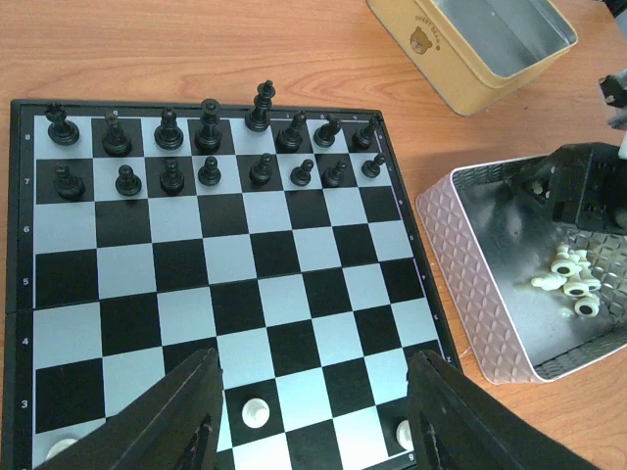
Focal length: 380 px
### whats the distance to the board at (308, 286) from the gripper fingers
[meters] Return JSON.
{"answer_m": 0.171}

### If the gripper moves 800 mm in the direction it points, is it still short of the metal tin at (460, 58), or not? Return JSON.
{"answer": false}

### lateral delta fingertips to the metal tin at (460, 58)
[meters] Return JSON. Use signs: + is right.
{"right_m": 0.141}

